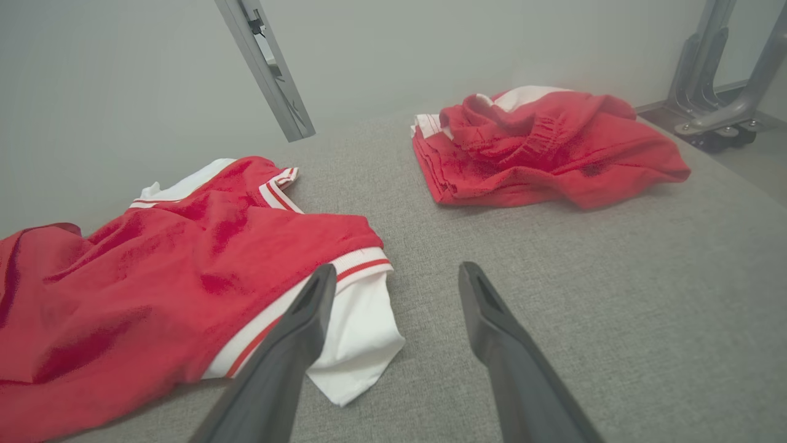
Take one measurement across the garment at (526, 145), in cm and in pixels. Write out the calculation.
Physical span ≈ 20.7 cm
Edges: (413, 142), (677, 151)
Apparent span = √((677 - 413)² + (151 - 142)²) = 264 px
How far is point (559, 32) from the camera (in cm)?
64.9
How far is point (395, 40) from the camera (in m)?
0.624
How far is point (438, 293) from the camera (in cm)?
18.0
